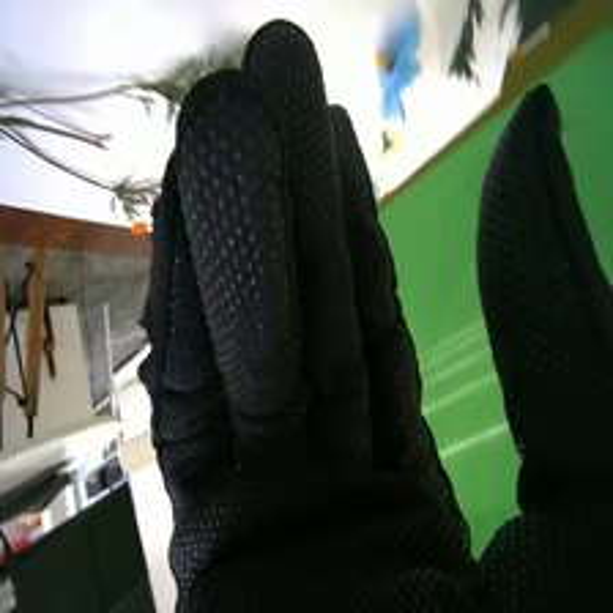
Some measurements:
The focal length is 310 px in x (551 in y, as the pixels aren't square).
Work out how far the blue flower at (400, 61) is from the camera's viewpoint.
228 millimetres.
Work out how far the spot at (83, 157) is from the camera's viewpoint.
175 millimetres.
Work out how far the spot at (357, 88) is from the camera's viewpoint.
249 millimetres.
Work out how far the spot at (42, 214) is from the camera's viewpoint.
191 millimetres.
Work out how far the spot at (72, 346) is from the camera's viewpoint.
1889 millimetres.
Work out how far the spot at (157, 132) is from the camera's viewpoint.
186 millimetres.
